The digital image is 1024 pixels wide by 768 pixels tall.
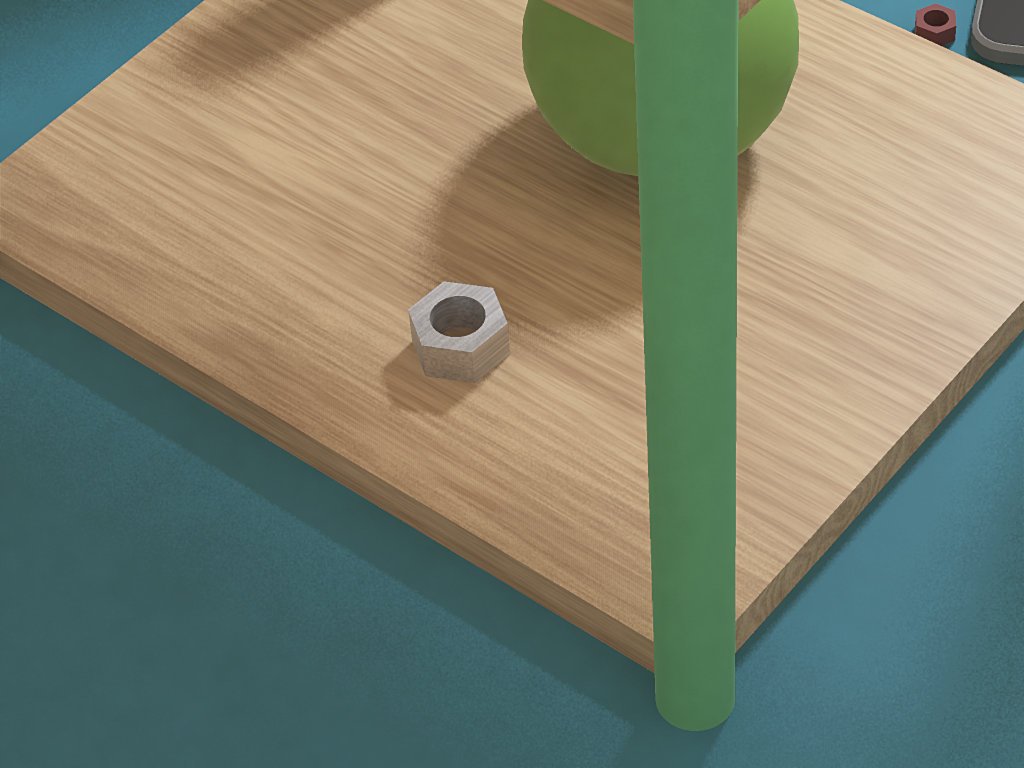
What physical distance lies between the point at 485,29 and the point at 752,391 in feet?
0.586

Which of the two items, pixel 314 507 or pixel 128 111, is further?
pixel 128 111

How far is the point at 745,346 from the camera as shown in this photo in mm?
806

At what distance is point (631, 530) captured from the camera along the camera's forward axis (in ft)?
2.505

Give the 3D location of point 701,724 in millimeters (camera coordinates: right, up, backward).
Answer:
(50, -90, -734)

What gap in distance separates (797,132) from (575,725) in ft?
0.728

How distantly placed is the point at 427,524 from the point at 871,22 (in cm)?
23.9

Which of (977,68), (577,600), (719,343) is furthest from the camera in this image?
(977,68)

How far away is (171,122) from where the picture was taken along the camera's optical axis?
0.883 metres

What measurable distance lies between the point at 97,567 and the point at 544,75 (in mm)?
194

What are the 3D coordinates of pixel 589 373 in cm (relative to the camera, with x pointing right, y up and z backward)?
(2.2, 0.3, -80.3)

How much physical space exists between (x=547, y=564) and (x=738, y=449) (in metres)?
0.066

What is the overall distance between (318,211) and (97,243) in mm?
68

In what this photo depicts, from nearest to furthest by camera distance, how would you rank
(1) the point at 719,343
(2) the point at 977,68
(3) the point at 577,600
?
(1) the point at 719,343 → (3) the point at 577,600 → (2) the point at 977,68

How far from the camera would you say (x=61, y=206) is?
861 millimetres

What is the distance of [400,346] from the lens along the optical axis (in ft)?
2.670

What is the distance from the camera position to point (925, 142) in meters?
0.858

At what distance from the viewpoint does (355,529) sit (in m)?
0.788

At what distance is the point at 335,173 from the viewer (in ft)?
2.834

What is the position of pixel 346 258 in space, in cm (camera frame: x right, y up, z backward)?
(-5.0, 3.8, -83.9)

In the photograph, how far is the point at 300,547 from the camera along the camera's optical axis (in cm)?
78.5

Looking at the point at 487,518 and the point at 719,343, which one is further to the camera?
the point at 487,518
